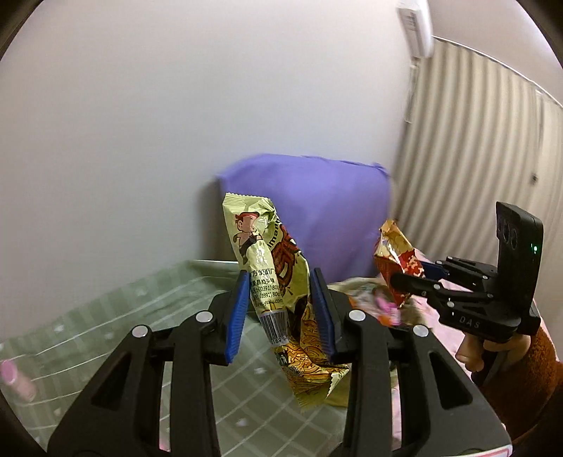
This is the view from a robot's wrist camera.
1. need distance the counter at (105, 309) to the white wall at (140, 140)
Measure in centimeters.
27.0cm
2. need distance the point at (310, 153) to the purple fabric cushion at (331, 211)
Measure in centimeters.
19.3cm
3. need distance the point at (182, 114) to the point at (428, 208)
Measure in centimeters.
205.5cm
4. need distance the point at (211, 62) to the point at (424, 197)
Measure in centimeters.
201.1cm
5. need distance the point at (364, 252) to the point at (350, 318)
Measure in centimeters.
79.0cm
6. Need the farther of the counter at (105, 309) and the purple fabric cushion at (331, 211) from the camera.
The purple fabric cushion
7. As seen in the photo, which lies farther from the camera: the point at (428, 208) or the point at (211, 62)?
The point at (428, 208)
